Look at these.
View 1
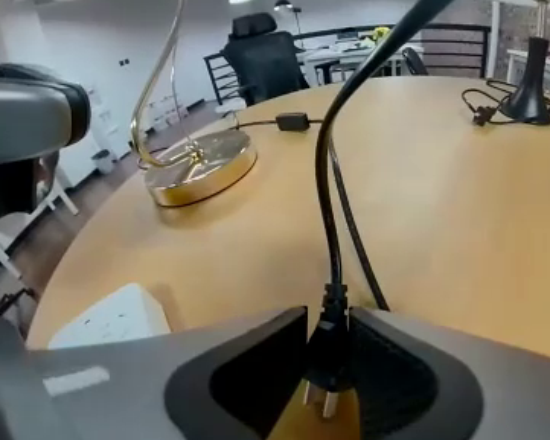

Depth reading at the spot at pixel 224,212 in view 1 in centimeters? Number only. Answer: 22.2
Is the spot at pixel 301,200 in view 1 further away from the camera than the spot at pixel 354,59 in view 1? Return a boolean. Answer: false
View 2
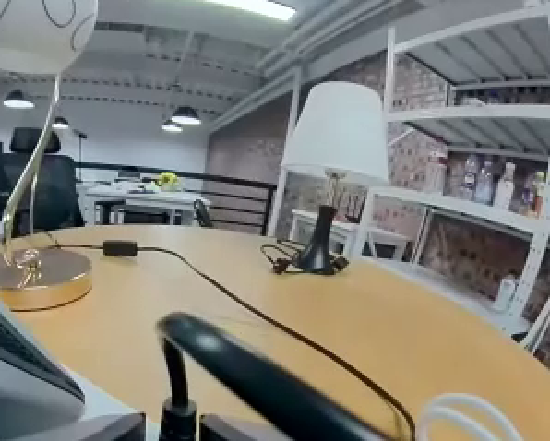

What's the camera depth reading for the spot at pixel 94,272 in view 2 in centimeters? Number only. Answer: 31.3
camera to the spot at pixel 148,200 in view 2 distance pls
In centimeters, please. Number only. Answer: 155.5
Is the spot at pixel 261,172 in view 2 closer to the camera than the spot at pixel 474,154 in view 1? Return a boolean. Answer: false
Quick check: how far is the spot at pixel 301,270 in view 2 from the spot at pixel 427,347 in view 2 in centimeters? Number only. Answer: 27.6
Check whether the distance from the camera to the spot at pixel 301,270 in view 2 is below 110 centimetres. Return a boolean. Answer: true
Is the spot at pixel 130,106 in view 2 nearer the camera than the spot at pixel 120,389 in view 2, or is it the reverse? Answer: spot at pixel 120,389 in view 2
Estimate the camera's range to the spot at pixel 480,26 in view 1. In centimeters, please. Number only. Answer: 143.0
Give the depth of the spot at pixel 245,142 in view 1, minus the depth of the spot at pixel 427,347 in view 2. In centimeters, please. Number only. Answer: -6.0
